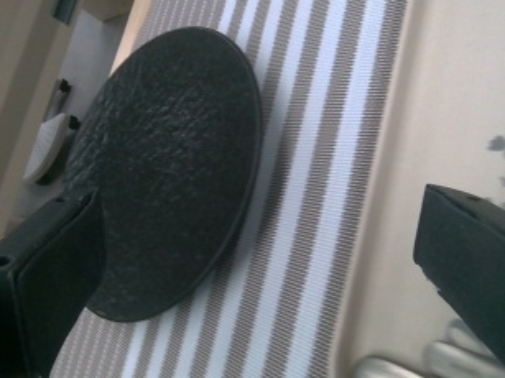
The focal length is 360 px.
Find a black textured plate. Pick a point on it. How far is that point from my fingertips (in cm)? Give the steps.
Where the fingertips would meet: at (253, 200), depth ~ 11.2 cm
Black textured plate: at (165, 152), depth ~ 25.5 cm
Ahead = object depth - fingertip depth = 25.5 - 11.2 = 14.3 cm
Right of the fingertips ~ -5.0 cm
Down from the fingertips ~ -2.6 cm
Total distance = sqrt(ahead**2 + right**2 + down**2) = sqrt(14.3**2 + (-5.0)**2 + (-2.6)**2) = 15.4 cm
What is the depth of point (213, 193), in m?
0.21
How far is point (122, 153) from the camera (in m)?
0.28
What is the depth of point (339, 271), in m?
0.16
